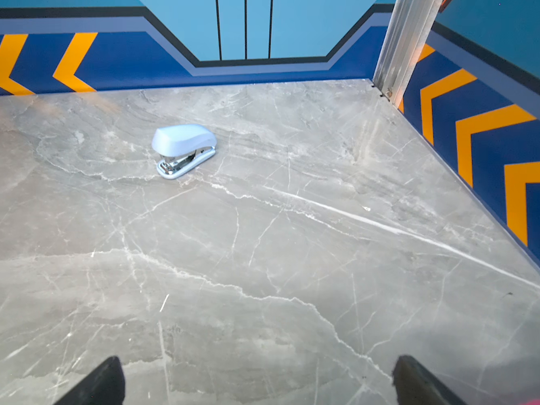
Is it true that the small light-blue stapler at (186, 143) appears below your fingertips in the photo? No.
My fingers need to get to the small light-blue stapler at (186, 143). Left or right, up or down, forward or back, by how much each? Left 6.9 centimetres, up 3.3 centimetres, forward 18.5 centimetres.
